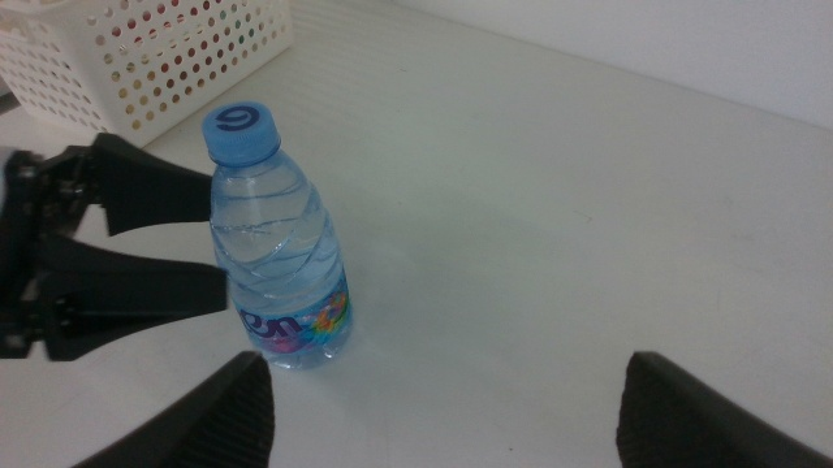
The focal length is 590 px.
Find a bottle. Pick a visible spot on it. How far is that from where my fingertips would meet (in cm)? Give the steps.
Where the fingertips would meet: pixel (449, 390), depth ≈ 11.9 cm
Bottle: pixel (276, 247), depth ≈ 29.0 cm
Forward = object depth − fingertip depth = 29.0 − 11.9 = 17.1 cm
Right of the fingertips ≈ -7.5 cm
Down from the fingertips ≈ -2.5 cm
Distance = √(forward² + right² + down²) = √(17.1² + (-7.5)² + (-2.5)²) = 18.8 cm
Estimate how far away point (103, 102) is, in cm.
49.0
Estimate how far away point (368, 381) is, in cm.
35.8
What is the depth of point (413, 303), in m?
0.397
